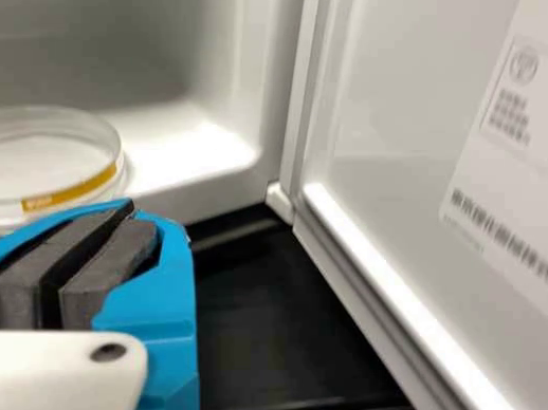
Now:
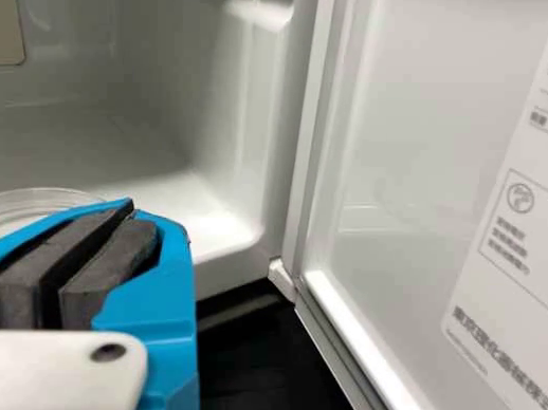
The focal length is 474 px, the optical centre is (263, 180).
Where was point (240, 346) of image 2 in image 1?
[239, 267]
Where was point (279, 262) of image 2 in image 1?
[277, 185]
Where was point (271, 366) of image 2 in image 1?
[269, 285]
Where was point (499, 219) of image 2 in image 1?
[501, 93]
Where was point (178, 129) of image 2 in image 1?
[172, 58]
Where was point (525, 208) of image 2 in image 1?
[528, 76]
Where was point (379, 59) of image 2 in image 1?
out of view
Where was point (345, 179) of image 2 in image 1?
[344, 86]
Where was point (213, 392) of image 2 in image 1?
[213, 308]
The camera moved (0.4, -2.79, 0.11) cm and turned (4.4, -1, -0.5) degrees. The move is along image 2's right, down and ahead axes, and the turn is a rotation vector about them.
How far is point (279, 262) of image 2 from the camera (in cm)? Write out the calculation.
Same point in image 1: (277, 185)
Lens distortion: small
With the camera's turn undone = (277, 185) rotated by (-4.4, 1, 0.5) degrees = (285, 222)
Parallax in y = 222 - 262 = -40 px
Pixels from centre = 222 - 180 = 42 px
Depth = (focal length * move down - pixels from centre * move ahead) / parallax = (474 * (-2.79) - 42 * 0.11) / (-40) = (-1322.46 - 4.62) / (-40) = -1327.08 / (-40) = 33.2 cm
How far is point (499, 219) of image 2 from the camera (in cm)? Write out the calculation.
Same point in image 1: (501, 93)
Lens distortion: small
With the camera's turn undone = (501, 93) rotated by (-4.4, 1, 0.5) degrees = (509, 132)
Parallax in y = 132 - 219 = -87 px
Pixels from centre = 132 - 180 = -48 px
Depth = (focal length * move down - pixels from centre * move ahead) / parallax = (474 * (-2.79) - (-48) * 0.11) / (-87) = (-1322.46 - (-5.28)) / (-87) = -1317.18 / (-87) = 15.1 cm
